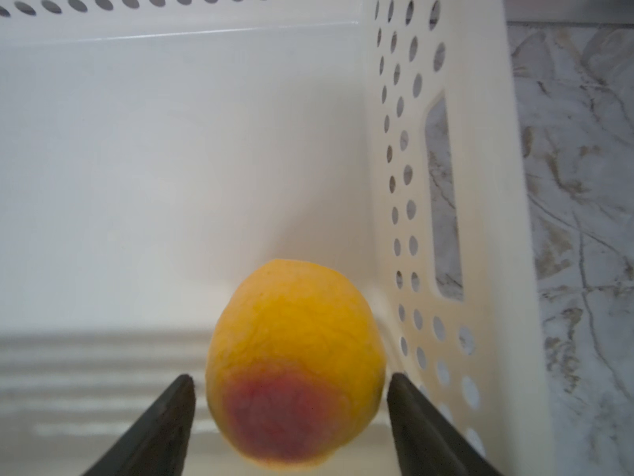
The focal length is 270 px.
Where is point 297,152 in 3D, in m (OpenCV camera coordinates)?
(-0.012, -0.046, 0.154)

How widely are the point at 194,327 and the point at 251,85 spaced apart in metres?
0.134

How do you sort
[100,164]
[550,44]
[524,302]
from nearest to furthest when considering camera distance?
1. [524,302]
2. [100,164]
3. [550,44]

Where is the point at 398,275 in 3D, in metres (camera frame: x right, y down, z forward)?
(0.040, 0.017, 0.138)

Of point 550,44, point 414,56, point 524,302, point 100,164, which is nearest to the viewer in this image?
point 524,302

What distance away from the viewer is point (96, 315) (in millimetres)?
139

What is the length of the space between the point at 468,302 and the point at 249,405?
7.3cm

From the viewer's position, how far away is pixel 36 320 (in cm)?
13.6

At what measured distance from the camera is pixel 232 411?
0.263ft

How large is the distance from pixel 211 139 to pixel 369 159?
0.092 metres

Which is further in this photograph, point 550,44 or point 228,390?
point 550,44

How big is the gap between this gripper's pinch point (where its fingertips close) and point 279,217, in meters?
0.084

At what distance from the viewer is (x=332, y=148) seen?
6.12 inches

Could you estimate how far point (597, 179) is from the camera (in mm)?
173

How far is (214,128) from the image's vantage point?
5.92 inches

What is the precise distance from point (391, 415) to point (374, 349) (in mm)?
24

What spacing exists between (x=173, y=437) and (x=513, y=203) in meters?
0.117

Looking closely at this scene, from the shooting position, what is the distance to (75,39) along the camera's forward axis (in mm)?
141

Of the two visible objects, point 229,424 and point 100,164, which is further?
point 100,164

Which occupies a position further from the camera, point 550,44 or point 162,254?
point 550,44

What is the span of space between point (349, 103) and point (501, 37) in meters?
0.085

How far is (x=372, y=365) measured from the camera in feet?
0.298

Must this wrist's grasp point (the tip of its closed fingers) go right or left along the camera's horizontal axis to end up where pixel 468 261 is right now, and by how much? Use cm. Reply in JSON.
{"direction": "right", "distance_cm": 5.5}

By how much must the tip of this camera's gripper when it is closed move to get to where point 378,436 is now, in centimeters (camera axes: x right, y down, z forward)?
(4.2, 5.1, 5.6)

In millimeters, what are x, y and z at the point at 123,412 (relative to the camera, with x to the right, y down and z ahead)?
(-107, 89, 137)

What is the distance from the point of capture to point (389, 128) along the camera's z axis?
0.138 m

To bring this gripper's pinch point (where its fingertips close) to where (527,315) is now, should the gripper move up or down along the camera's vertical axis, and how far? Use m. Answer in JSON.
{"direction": "up", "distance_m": 0.031}
